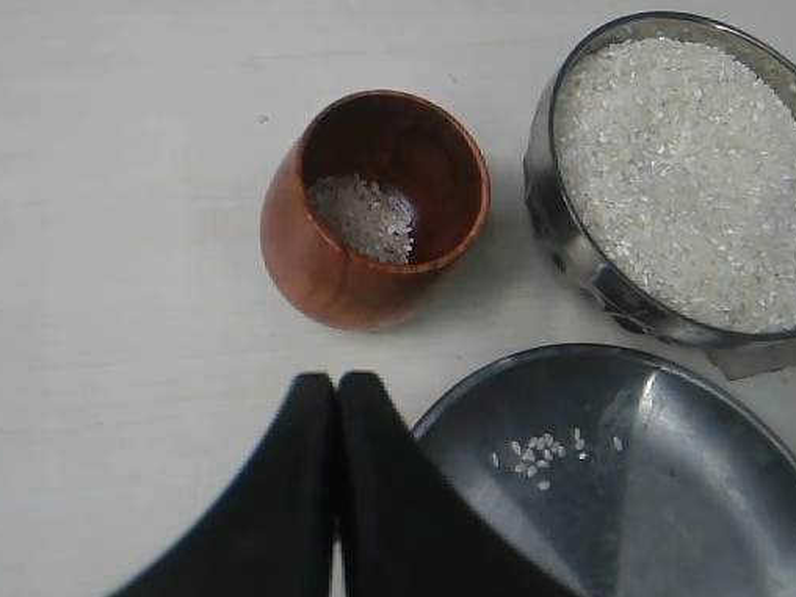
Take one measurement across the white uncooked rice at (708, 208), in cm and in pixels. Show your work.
Actual span: about 12.7 cm
Edges: (626, 42), (770, 331)
Span in pixels = sqrt((770 - 626)^2 + (331 - 42)^2) = 323 px
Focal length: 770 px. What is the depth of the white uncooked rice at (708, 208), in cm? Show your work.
Depth = focal length * actual span / span in pixels = 770 * 12.7 / 323 = 30.3 cm
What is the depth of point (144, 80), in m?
0.331
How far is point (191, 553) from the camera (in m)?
0.070
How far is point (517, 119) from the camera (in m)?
0.366
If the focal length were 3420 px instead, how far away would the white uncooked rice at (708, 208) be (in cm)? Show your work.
Depth = focal length * actual span / span in pixels = 3420 * 12.7 / 323 = 134.5 cm
